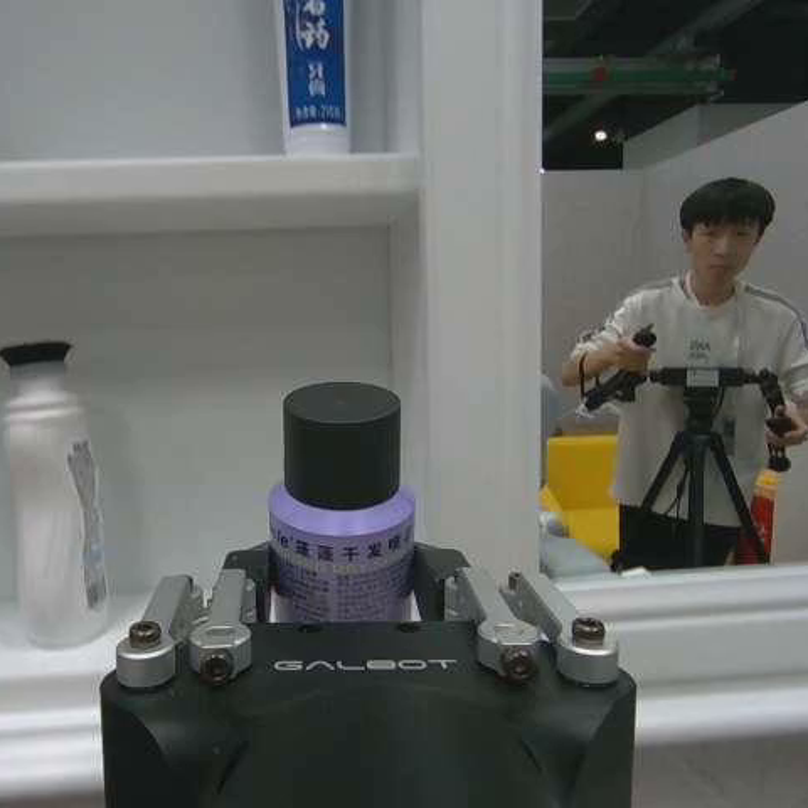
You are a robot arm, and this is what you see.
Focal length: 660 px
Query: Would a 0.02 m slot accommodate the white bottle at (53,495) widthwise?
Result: No
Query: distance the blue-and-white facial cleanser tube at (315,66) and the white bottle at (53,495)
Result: 0.241 m
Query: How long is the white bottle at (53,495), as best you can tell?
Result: 0.146 m
